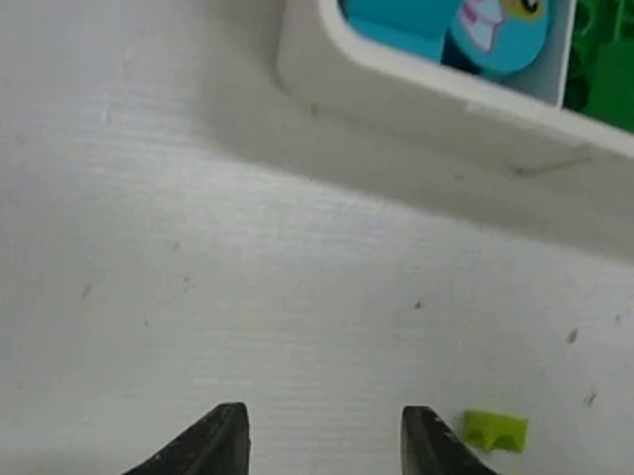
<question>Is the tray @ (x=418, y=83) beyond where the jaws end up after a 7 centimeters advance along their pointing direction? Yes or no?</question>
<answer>yes</answer>
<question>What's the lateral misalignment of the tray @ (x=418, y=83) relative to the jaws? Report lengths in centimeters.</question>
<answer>right by 2.0</answer>
